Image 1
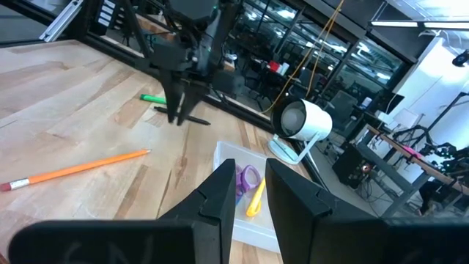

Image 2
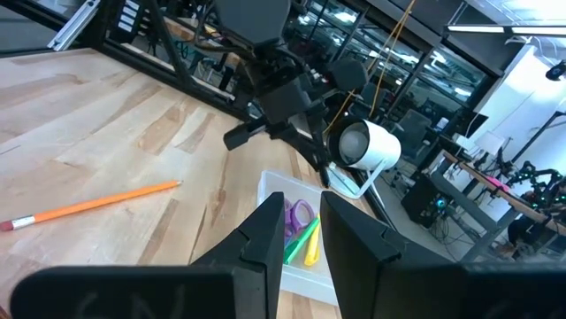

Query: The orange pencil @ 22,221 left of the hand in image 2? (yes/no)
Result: Yes.
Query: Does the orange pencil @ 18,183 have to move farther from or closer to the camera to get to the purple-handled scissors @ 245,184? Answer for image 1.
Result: Farther.
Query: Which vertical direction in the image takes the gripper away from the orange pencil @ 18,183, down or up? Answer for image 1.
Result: Up.
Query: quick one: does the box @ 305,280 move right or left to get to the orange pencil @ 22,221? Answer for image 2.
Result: Left.
